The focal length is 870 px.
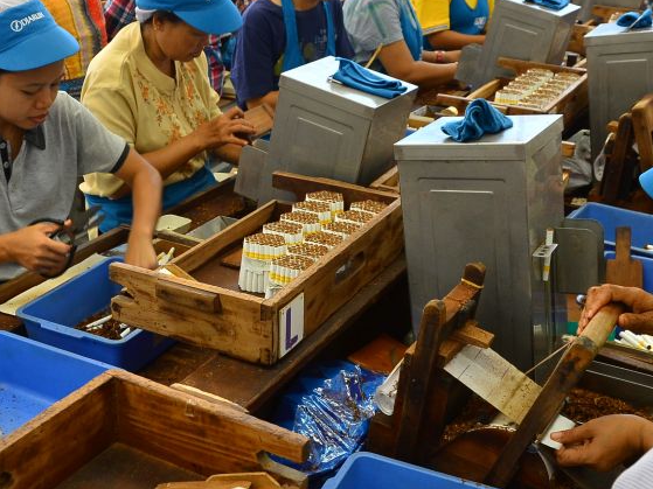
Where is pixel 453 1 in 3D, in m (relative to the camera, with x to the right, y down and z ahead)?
(0.79, -1.52, 5.45)

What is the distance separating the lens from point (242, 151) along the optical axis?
10.3 feet

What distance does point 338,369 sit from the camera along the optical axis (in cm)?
251

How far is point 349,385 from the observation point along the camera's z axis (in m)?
2.43

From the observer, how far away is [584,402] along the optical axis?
2.43 meters

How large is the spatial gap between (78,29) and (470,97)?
7.06 feet

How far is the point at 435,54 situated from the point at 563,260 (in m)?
2.85

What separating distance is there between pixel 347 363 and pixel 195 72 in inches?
63.2

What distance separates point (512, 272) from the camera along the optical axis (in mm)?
2343

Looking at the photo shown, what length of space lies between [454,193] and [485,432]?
0.65 metres

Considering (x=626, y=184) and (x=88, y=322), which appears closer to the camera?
(x=88, y=322)

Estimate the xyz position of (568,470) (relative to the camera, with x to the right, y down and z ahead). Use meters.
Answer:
(0.54, 0.51, 1.96)

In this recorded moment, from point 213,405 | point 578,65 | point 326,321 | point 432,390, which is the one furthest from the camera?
point 578,65

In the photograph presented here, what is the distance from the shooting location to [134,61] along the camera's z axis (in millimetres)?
3229

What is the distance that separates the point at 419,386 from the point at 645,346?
1.10 meters

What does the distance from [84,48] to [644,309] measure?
3.48m

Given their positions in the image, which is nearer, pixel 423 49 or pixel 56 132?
pixel 56 132

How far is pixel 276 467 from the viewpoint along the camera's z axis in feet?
5.15

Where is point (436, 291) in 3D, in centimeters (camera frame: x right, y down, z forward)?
(31, 13, 247)

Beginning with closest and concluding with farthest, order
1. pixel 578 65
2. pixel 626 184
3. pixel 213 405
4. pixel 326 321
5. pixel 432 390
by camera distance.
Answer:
pixel 213 405 → pixel 432 390 → pixel 326 321 → pixel 626 184 → pixel 578 65

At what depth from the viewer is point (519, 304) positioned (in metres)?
2.38

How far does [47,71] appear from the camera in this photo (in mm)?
2493
